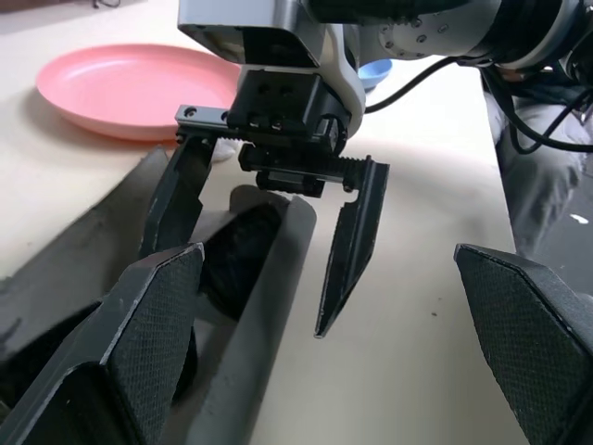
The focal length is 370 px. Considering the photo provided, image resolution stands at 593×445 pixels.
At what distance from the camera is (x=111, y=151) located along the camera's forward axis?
0.967ft

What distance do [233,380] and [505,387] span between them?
0.109m

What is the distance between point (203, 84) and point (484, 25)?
0.284 metres

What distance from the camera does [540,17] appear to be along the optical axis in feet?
0.627

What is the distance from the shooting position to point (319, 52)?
138 mm

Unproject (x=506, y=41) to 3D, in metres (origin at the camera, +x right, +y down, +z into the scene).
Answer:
(0.116, -0.102, 0.199)

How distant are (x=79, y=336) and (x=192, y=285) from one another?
3.4 centimetres

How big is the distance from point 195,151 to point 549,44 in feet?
0.675

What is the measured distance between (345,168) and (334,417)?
11.6cm

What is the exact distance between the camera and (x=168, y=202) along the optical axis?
161mm

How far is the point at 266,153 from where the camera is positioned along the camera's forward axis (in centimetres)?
17.8

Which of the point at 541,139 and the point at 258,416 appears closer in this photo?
the point at 258,416

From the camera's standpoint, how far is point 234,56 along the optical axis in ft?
0.484

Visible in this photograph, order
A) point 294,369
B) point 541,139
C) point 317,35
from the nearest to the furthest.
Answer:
point 317,35
point 294,369
point 541,139

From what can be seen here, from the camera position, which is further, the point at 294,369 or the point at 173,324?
the point at 294,369

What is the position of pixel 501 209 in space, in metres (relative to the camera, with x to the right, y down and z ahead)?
(0.181, -0.013, 0.320)

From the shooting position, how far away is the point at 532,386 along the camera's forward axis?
0.068m

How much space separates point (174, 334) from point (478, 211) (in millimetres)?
296

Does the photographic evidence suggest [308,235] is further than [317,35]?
Yes

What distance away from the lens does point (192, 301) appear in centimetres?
9.2

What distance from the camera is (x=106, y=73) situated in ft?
1.218

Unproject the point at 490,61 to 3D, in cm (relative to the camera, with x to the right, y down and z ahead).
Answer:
(11.9, -10.1, 22.2)

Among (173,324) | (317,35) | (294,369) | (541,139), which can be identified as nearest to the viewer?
(173,324)
